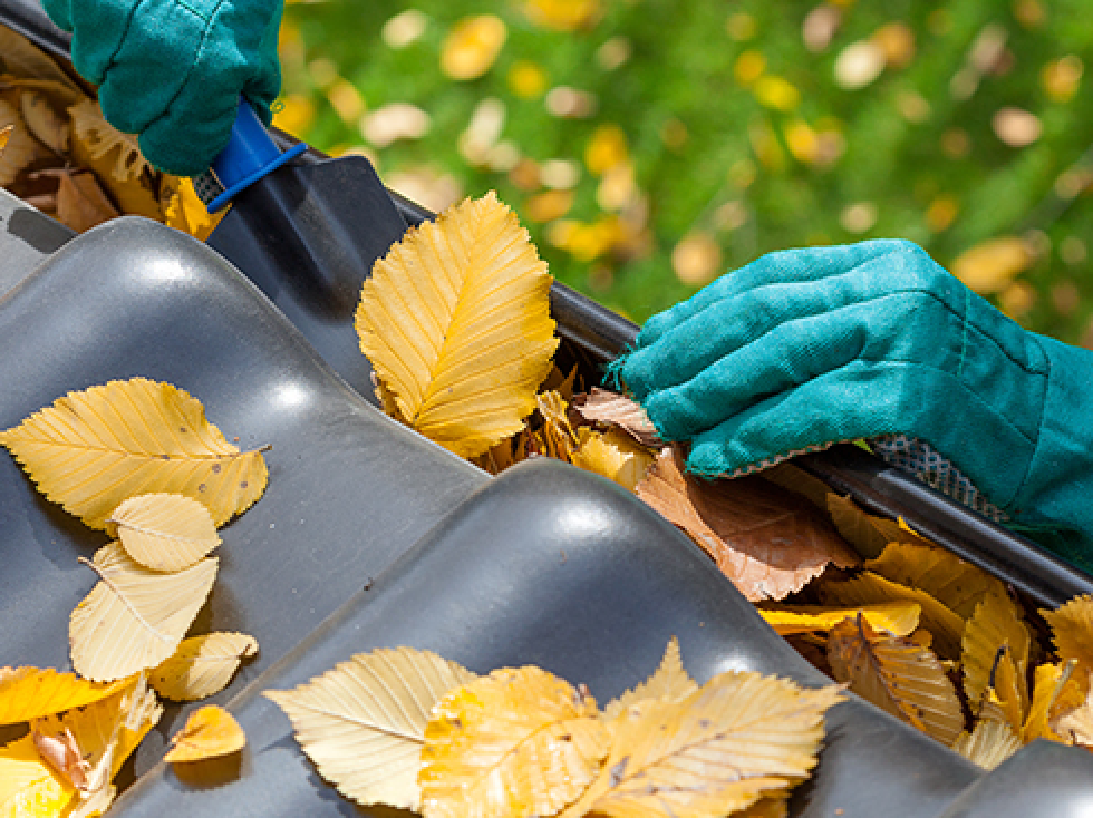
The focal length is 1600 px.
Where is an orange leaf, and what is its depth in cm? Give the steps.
Position in the image: (748, 529)
Endpoints: (645, 478), (850, 565)
Size in the image = sqrt((850 - 645)**2 + (565 - 478)**2) = 223 px
True size ~ 8.2 cm
Distance from the camera = focal length * true size / size in the image = 1600 * 8.2 / 223 = 58.8 cm
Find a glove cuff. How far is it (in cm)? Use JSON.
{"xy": [1089, 464], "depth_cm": 63.0}
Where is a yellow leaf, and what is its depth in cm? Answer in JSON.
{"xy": [132, 451], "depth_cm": 54.0}
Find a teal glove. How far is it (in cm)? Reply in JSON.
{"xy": [908, 388], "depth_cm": 59.6}
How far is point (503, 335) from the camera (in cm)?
61.3
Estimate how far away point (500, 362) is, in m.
0.613
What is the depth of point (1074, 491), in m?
0.629
